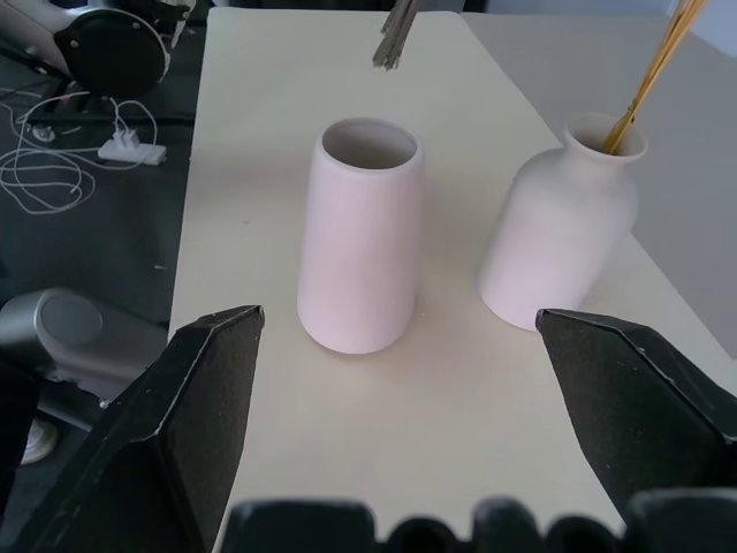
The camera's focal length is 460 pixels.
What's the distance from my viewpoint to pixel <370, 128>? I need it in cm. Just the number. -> 25.2
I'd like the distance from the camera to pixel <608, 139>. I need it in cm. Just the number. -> 26.4
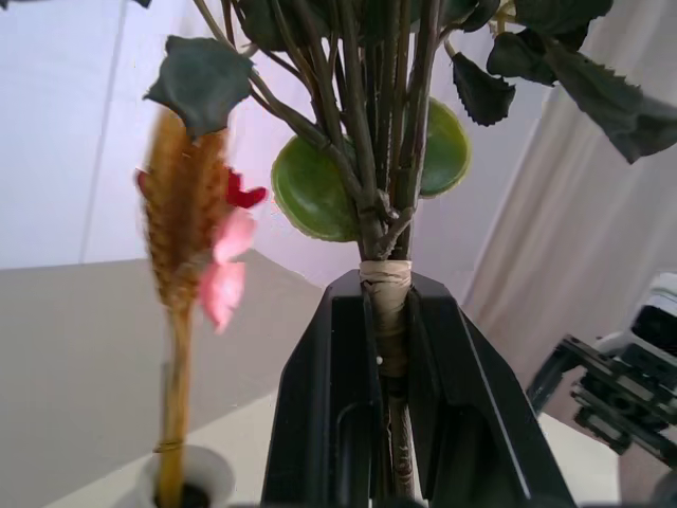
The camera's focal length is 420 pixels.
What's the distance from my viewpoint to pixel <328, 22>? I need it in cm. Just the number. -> 8.4
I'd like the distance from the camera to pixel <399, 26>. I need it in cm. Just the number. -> 8.2
